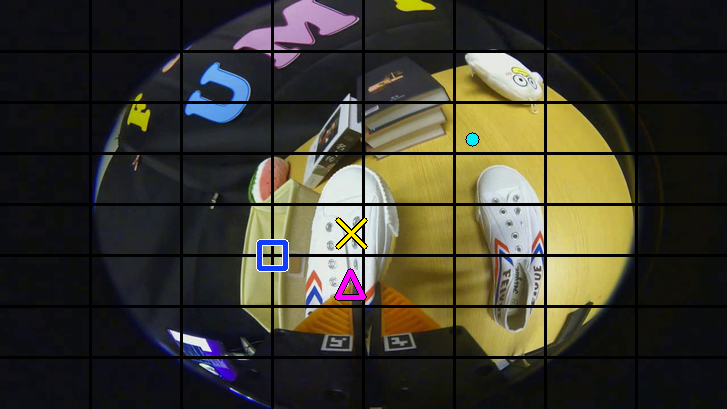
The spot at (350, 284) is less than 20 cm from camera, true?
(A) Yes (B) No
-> A
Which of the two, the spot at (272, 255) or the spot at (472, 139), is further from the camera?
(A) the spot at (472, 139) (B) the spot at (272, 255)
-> B
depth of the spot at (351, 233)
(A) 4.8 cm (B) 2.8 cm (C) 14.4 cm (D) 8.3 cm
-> C
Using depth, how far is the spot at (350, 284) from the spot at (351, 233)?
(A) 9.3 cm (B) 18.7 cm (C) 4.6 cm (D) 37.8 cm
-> C
